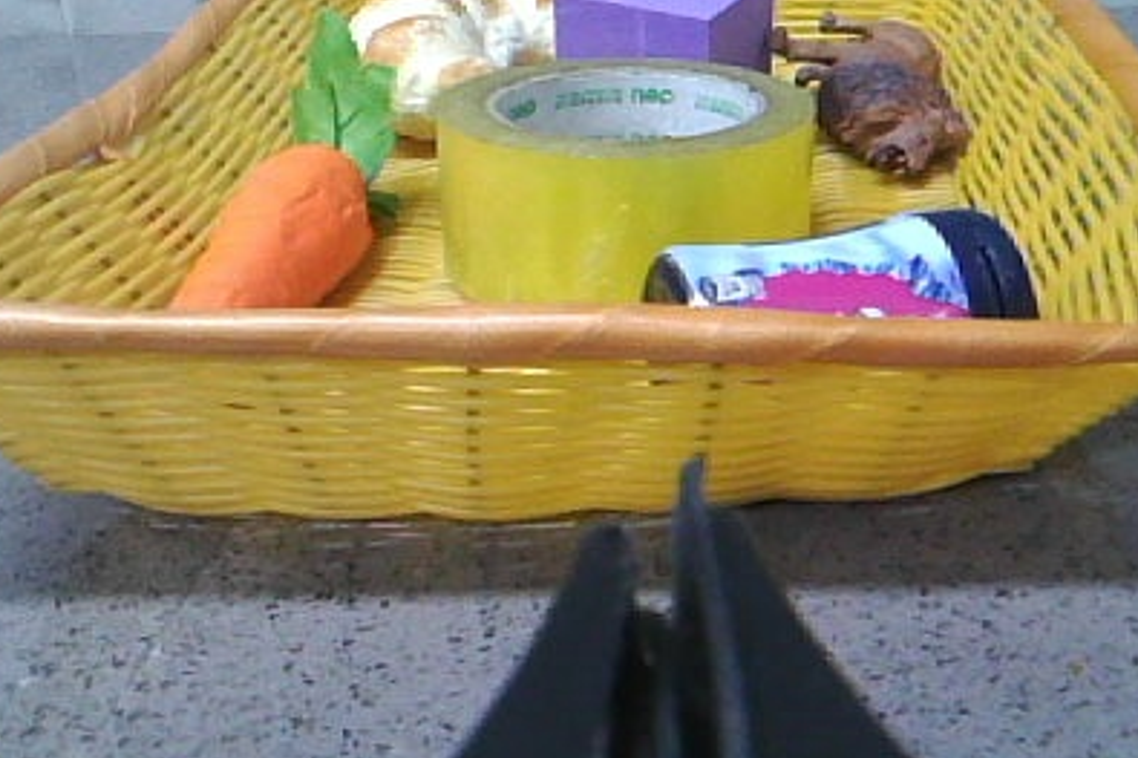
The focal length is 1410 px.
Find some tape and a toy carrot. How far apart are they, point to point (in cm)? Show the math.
Tape: pixel (574, 165), depth ≈ 36.7 cm
Toy carrot: pixel (292, 232), depth ≈ 38.6 cm
Offset across the image ≈ 7.9 cm
Depth offset = 38.6 - 36.7 = 1.9 cm
Distance = √(offset across the image² + depth offset²) = √(7.9² + 1.9²) = 8.1 cm
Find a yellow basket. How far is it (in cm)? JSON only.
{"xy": [280, 430], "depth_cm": 27.5}
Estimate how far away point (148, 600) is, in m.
0.29
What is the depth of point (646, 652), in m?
0.09
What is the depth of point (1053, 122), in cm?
40.5
